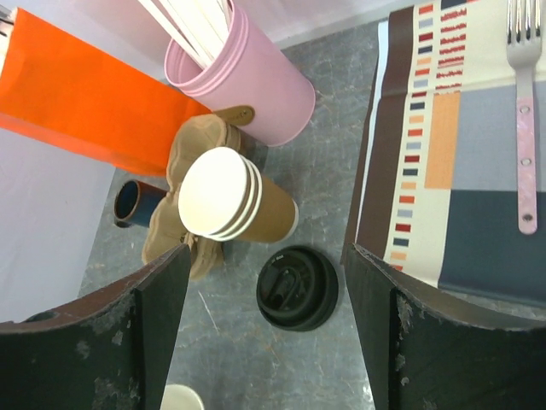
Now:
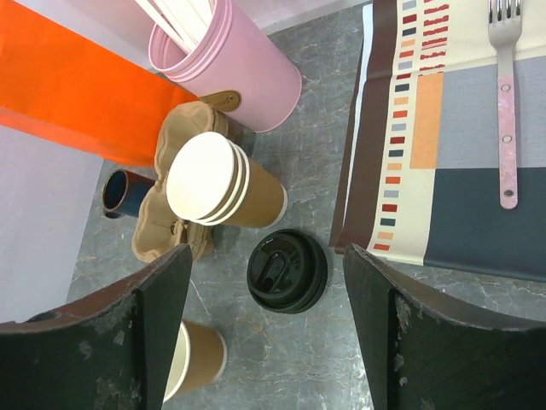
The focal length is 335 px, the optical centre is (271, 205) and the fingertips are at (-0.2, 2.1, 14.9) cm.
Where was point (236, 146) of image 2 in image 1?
[249, 161]
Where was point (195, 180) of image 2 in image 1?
[207, 195]
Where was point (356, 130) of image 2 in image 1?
[369, 147]
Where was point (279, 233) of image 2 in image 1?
[290, 249]
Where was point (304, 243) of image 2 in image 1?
[314, 260]
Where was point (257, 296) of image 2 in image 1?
[266, 313]
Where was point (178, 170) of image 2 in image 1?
[191, 184]
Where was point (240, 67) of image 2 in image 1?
[254, 83]
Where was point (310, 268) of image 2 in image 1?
[320, 286]
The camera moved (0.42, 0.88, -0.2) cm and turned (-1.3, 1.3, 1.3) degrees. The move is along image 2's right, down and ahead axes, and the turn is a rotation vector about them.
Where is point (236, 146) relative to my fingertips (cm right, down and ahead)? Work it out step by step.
In image 1: (249, 161)
Lens distortion: small
Without the rotation = (249, 161) rotated by (1.3, -1.3, -1.3) degrees = (240, 154)
Parallax in y = 154 - 146 = 8 px, too small to triangulate
Depth: about 32.7 cm
Right of the camera = (x - centre x) * depth / focal length = (236 - 271) * 32.7 / 335 = -3.4 cm
Down from the camera = (y - centre y) * depth / focal length = (146 - 205) * 32.7 / 335 = -5.8 cm
Offset = (right, down, depth) - fingertips = (-3.4, -5.8, 32.7) - (-0.2, 2.1, 14.9) = (-3.2, -7.9, 17.8) cm
Would the fingertips close on that exact spot? no
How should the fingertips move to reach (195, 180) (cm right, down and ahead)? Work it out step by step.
In image 1: (207, 195)
Lens distortion: small
Without the rotation = (207, 195) rotated by (1.3, -1.3, -1.3) degrees = (199, 189)
Parallax in y = 189 - 180 = 9 px, too small to triangulate
Depth: about 32.3 cm
Right of the camera = (x - centre x) * depth / focal length = (195 - 271) * 32.3 / 335 = -7.3 cm
Down from the camera = (y - centre y) * depth / focal length = (180 - 205) * 32.3 / 335 = -2.4 cm
Offset = (right, down, depth) - fingertips = (-7.3, -2.4, 32.3) - (-0.2, 2.1, 14.9) = (-7.1, -4.5, 17.4) cm
Would the fingertips close on that exact spot? no
